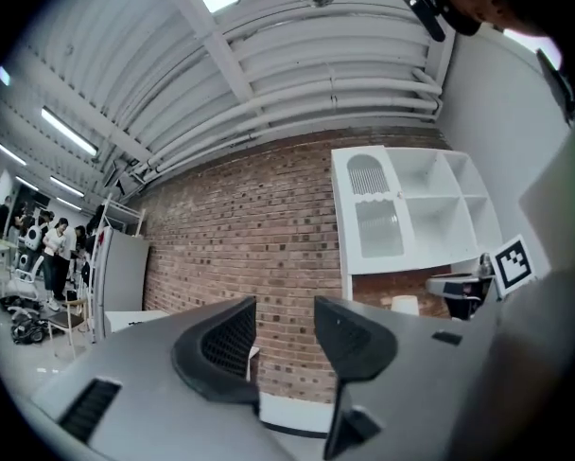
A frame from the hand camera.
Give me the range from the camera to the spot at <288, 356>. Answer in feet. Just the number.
2.5
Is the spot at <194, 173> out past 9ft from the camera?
No
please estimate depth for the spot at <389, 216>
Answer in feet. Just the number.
1.8
